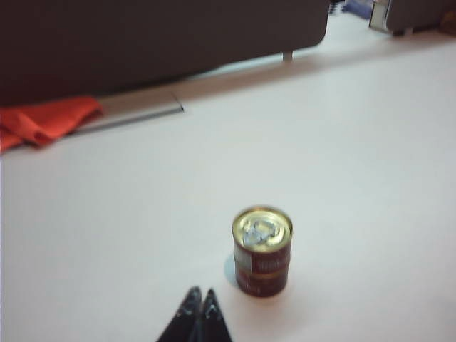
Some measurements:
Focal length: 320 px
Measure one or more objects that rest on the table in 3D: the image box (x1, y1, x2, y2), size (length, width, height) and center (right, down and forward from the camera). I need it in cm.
- small brown can: [232, 207, 293, 297]; [5.2, 5.1, 7.2]; [3.2, 8.1, 30.7] cm

